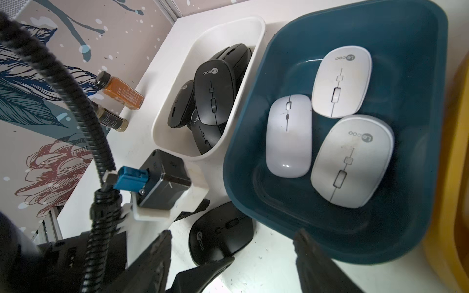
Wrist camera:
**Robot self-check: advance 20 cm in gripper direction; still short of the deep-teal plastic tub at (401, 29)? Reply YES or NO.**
NO

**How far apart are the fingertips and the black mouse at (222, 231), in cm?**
I estimate 11.7 cm.

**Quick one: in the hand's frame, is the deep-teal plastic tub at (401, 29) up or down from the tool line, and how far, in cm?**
It's 11.1 cm up.

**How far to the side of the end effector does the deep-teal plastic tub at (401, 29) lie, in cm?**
Looks like 17.3 cm to the right.

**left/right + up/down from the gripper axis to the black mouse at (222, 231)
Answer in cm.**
You'd move 1.4 cm to the left and 9.0 cm down.

